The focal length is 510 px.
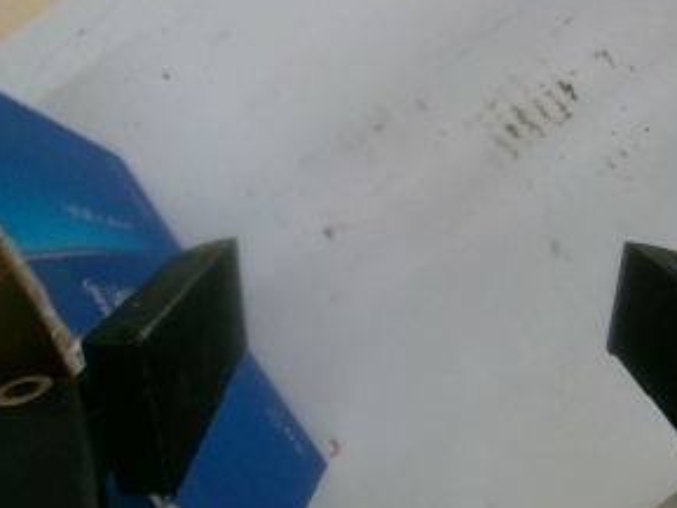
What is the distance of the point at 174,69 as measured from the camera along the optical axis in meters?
0.352

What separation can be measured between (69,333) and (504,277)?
0.239 meters

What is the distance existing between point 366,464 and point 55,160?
24.1 cm

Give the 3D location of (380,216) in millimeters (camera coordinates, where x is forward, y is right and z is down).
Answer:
(326, 28, -24)

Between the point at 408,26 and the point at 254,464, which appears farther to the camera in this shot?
the point at 408,26

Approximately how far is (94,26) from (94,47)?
0.015 m

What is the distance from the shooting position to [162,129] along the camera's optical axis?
1.145 ft

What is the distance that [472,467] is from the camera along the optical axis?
30.7 cm

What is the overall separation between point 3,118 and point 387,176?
0.202m

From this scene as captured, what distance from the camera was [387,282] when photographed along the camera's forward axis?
1.056ft

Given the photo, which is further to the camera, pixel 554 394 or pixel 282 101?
pixel 282 101

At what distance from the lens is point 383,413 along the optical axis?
316 mm

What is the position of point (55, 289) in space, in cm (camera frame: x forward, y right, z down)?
(18.3, -9.7, 1.2)

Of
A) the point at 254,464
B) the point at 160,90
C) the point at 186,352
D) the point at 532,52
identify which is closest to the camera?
the point at 186,352

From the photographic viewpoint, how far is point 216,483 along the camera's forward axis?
20.2 cm

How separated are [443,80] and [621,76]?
0.377ft

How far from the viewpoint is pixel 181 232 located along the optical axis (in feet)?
1.120

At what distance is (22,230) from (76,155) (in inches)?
4.24

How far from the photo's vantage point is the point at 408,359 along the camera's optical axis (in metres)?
0.317

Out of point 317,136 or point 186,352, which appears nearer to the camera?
point 186,352

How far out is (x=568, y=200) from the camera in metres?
0.312

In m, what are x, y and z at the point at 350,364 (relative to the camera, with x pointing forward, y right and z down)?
(0.321, 0.008, 0.069)

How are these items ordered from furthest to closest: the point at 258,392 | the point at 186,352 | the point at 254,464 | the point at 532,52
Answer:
the point at 532,52, the point at 258,392, the point at 254,464, the point at 186,352
